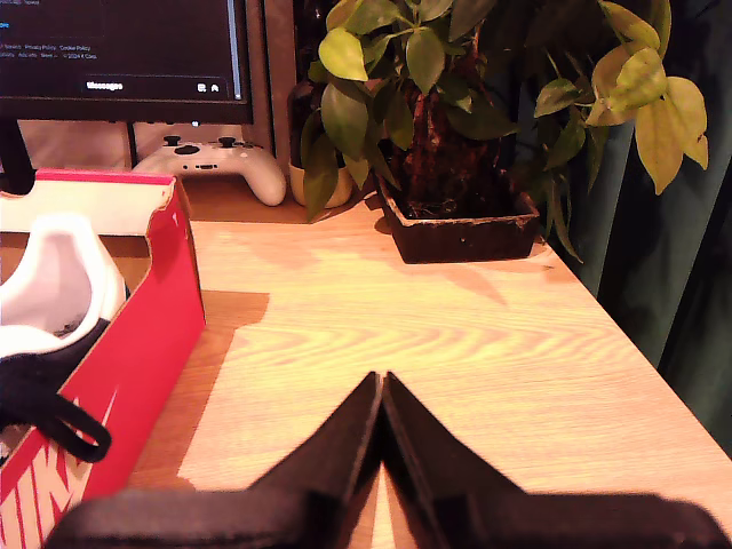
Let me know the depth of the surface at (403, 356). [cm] About 34.9 cm.
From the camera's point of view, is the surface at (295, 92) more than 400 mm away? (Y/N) Y
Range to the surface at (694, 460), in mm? Looks like 282 mm.
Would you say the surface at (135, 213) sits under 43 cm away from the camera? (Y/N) Y
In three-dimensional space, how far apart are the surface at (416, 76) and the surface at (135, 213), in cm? Approximately 21.1 cm.
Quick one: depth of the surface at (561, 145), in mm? The surface at (561, 145) sits about 412 mm away.
